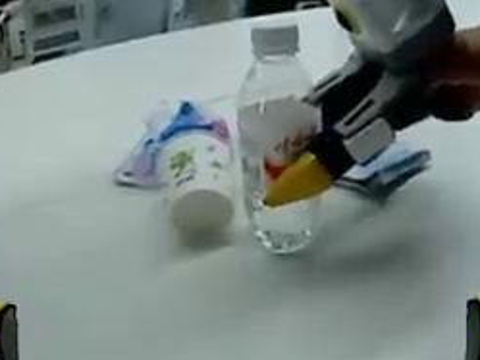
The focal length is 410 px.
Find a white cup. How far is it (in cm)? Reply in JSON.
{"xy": [195, 160], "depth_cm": 35.0}
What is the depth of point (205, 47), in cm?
96.3
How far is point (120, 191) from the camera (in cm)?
42.2
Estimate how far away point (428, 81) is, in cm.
25.3
